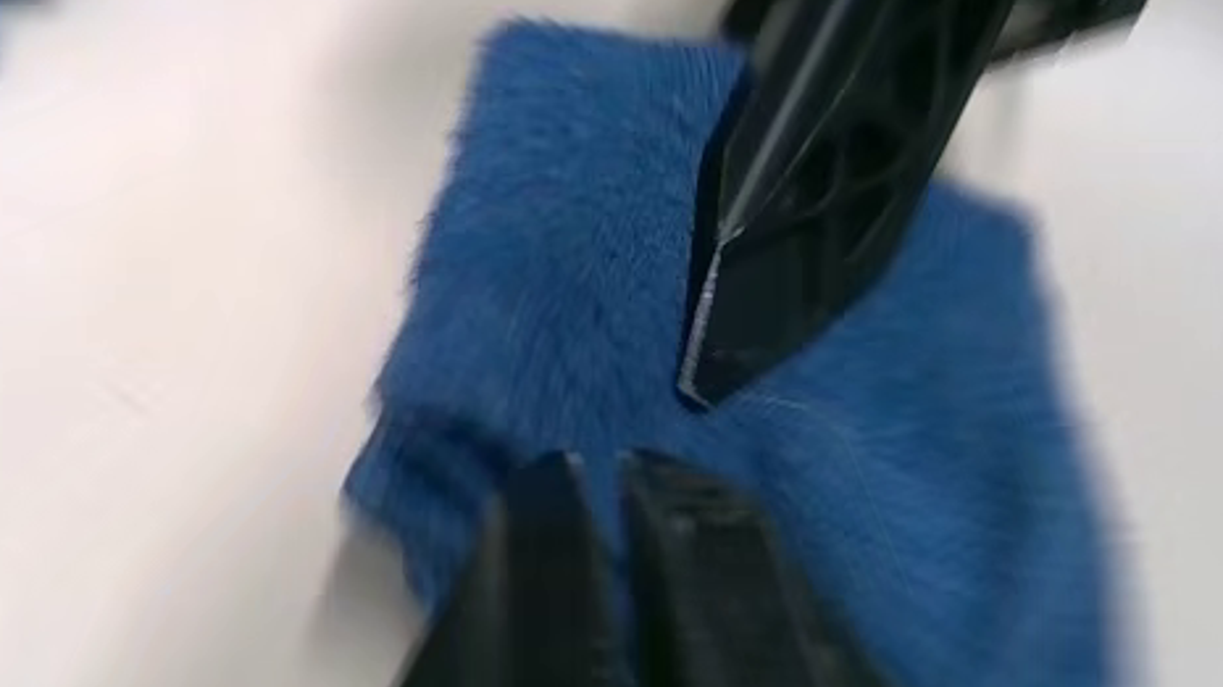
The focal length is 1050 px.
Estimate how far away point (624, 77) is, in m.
0.129
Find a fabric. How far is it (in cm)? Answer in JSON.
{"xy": [908, 451], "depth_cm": 12.7}
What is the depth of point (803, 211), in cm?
13.0
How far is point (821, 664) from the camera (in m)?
0.065
